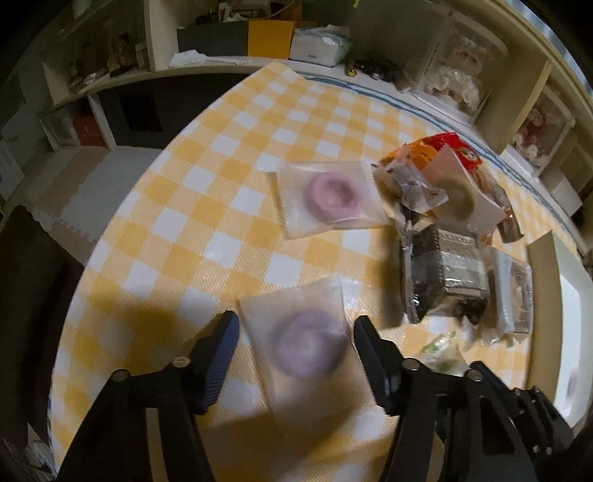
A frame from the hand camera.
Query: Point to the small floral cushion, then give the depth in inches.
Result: I don't see any small floral cushion in this image.
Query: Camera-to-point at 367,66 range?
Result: ~13.3 inches
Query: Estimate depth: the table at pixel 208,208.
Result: ~6.6 inches
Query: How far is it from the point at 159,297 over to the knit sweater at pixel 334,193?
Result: I don't see a knit sweater.
